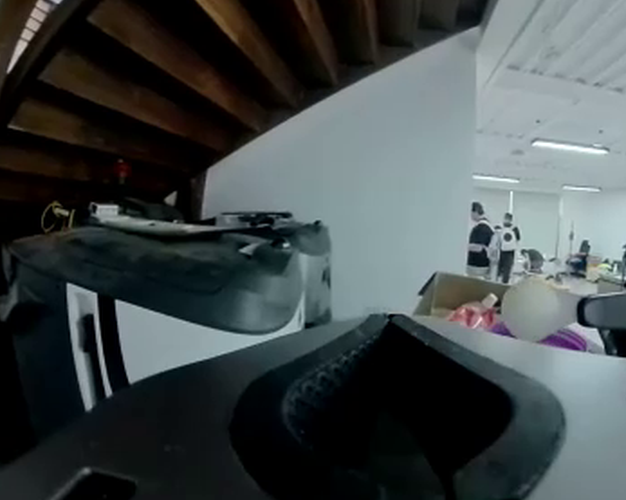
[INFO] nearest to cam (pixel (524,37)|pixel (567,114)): Pixel (524,37).
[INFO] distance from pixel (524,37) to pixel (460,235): 1.36 m.
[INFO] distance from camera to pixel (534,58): 1.38 m.
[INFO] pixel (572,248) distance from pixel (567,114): 2.53 m.
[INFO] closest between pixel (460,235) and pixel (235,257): Pixel (235,257).
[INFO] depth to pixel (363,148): 1.55 m.
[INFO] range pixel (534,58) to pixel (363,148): 1.75 m.
